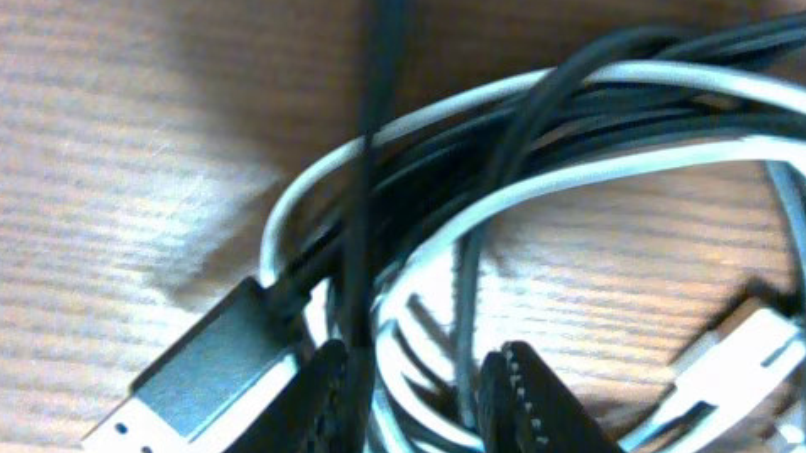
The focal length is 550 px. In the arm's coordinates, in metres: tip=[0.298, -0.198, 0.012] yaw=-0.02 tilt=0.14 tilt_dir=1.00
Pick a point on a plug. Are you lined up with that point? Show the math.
Plug: at (206, 387)
Spot straight below the gripper: (414, 310)
Error right in the image ≈ -0.038 m
Error up in the image ≈ -0.005 m
Image right, in the arm's axes = (cos(yaw), sin(yaw)) = (cos(-0.02), sin(-0.02)) = (1.000, -0.020)
Image up, in the arm's axes = (-sin(yaw), cos(yaw)) = (0.020, 1.000)
Move = error right × image right + error up × image up = -0.038 × (1.000, -0.020) + (-0.005) × (0.020, 1.000) = (-0.038, -0.004) m
Goal = tip + move = (0.298, -0.198) + (-0.038, -0.004) = (0.260, -0.202) m
Distance to move = √((-0.038)² + (-0.004)²) = 0.038 m
Lined up (within 0.02 m)? 0.038 ≥ 0.02, so no
